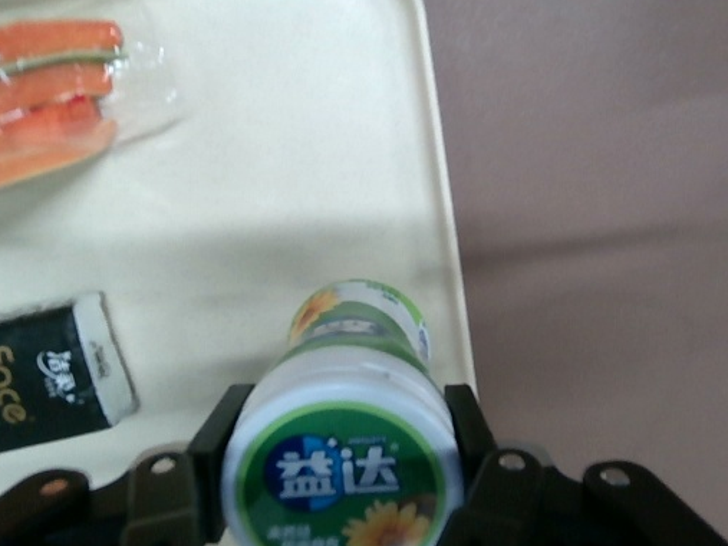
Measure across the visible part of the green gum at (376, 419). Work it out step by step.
Actual size ≈ 4.5 cm
Edge pixels: (239, 419), (451, 419)
Size in pixels = 451 - 239 = 212 px
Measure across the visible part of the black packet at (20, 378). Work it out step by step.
Actual size ≈ 5.2 cm
Edge pixels: (5, 319), (38, 444)
Size in pixels = √((38 - 5)² + (444 - 319)²) = 129 px
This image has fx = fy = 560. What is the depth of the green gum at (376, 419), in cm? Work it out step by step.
Depth = focal length · actual size / size in pixels = 560 · 4.5 / 212 = 11.9 cm
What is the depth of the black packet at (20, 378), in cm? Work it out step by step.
Depth = focal length · actual size / size in pixels = 560 · 5.2 / 129 = 22.6 cm
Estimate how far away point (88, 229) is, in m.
0.234
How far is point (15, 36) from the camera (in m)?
0.179
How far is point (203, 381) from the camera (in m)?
0.245
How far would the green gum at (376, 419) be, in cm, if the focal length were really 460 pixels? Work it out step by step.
Depth = focal length · actual size / size in pixels = 460 · 4.5 / 212 = 9.8 cm
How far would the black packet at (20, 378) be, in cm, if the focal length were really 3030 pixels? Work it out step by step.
Depth = focal length · actual size / size in pixels = 3030 · 5.2 / 129 = 122.1 cm
